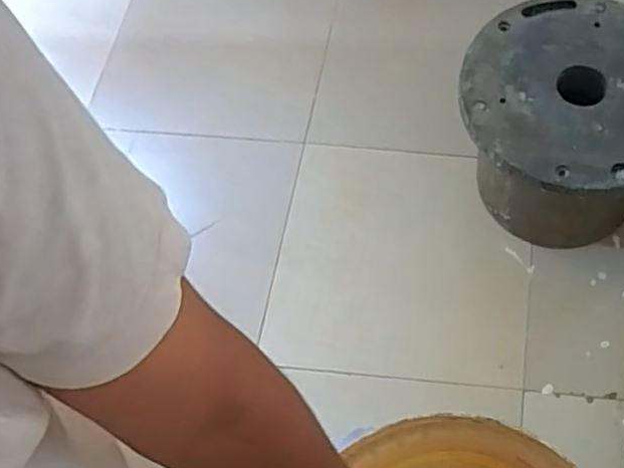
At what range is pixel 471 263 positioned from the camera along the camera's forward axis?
1.496 m

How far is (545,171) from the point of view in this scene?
1183mm

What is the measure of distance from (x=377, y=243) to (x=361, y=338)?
24.4cm

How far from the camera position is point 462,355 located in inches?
54.83

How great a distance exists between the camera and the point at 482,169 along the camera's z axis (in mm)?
1414

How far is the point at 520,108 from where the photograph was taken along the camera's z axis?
49.63 inches

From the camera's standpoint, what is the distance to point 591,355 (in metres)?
1.309

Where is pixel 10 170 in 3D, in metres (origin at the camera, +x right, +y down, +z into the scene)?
(-0.091, -0.018, 0.235)

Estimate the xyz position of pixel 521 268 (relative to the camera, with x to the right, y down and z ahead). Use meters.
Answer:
(0.506, 0.083, 1.454)

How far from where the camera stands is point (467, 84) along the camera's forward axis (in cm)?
130.0

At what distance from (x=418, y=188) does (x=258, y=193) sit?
397 millimetres

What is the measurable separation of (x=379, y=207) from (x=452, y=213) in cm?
18.3

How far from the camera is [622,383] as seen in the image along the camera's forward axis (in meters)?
1.258

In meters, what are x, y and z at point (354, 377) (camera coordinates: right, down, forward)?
(0.105, 0.320, 1.402)

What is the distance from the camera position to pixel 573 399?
1.275 meters
